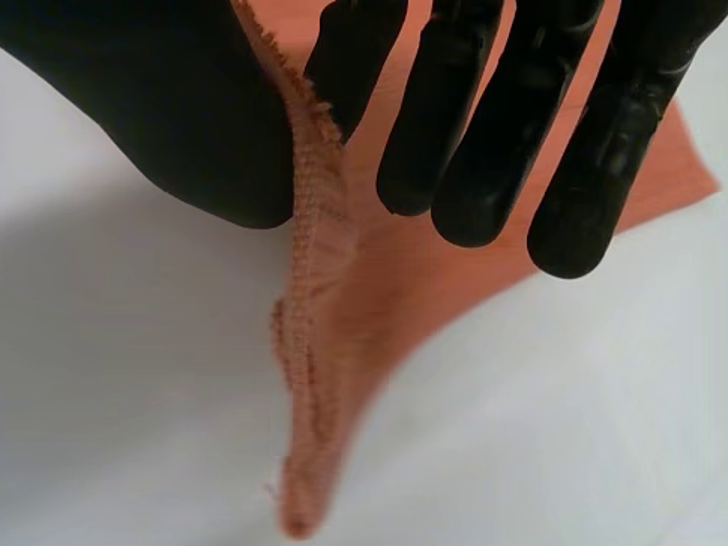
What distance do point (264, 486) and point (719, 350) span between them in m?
0.288

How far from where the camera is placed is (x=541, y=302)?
28.4 centimetres

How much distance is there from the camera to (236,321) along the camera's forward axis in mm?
210

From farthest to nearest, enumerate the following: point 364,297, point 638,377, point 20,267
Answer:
point 638,377 → point 364,297 → point 20,267

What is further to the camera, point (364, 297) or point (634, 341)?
point (634, 341)

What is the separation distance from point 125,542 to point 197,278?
8.5 cm

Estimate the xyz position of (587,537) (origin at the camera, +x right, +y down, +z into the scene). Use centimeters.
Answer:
(10.5, 12.4, 27.5)

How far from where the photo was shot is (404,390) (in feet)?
0.788

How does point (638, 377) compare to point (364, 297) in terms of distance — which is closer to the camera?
point (364, 297)

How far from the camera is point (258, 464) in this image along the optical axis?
0.207 m

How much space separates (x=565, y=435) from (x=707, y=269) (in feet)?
0.539

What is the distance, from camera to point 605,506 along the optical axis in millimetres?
283

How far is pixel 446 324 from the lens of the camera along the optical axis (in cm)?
25.5

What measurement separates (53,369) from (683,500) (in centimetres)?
31.0

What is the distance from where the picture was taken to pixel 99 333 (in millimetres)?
190

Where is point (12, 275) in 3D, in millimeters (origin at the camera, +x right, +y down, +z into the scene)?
(-106, 1, 181)

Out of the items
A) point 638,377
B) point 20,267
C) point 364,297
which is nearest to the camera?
point 20,267

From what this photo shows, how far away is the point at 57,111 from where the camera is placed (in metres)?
0.194

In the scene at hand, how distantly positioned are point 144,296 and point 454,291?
127 millimetres

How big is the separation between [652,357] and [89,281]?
0.279m

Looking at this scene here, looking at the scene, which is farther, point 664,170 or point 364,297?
point 664,170

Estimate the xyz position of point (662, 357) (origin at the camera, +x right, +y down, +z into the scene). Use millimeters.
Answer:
(166, 47, 322)

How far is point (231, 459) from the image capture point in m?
0.203
